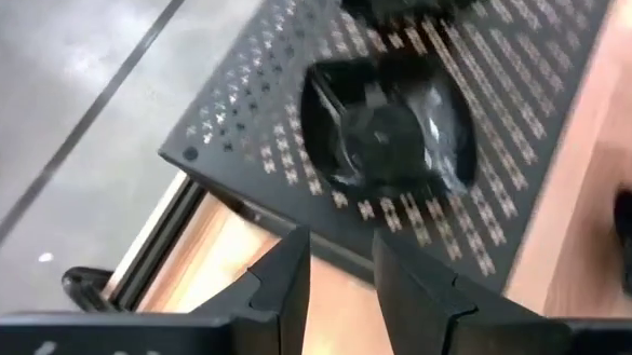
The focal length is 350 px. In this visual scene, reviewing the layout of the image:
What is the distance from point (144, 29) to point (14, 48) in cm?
83.9

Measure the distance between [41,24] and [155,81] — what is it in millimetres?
998

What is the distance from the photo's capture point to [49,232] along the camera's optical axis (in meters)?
1.46

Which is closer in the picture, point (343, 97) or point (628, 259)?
point (343, 97)

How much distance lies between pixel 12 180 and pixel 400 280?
6.899 ft

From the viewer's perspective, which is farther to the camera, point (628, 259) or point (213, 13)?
point (213, 13)

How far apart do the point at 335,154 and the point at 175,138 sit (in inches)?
4.69

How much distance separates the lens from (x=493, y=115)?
19.4cm

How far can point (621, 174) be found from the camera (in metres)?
0.29

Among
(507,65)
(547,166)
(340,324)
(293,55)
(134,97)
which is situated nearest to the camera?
(547,166)

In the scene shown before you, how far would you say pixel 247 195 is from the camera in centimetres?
21.1

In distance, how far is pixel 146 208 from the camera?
55.43 inches

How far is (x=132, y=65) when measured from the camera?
68.93 inches

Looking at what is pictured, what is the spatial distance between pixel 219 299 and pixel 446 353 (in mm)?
41

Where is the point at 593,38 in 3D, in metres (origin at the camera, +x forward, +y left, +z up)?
(0.199, -0.158, 0.079)

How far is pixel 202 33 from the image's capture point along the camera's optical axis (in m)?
1.73

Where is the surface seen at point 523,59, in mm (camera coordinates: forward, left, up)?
(203, -120, 68)

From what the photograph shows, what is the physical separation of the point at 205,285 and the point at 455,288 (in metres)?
0.31

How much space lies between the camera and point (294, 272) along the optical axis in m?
0.07

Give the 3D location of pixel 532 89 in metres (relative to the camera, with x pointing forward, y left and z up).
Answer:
(0.195, -0.121, 0.049)

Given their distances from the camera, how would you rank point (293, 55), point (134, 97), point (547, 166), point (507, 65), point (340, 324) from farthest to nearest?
point (134, 97) > point (340, 324) > point (293, 55) > point (507, 65) > point (547, 166)

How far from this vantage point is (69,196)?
4.958 ft

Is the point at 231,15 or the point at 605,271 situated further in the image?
the point at 231,15
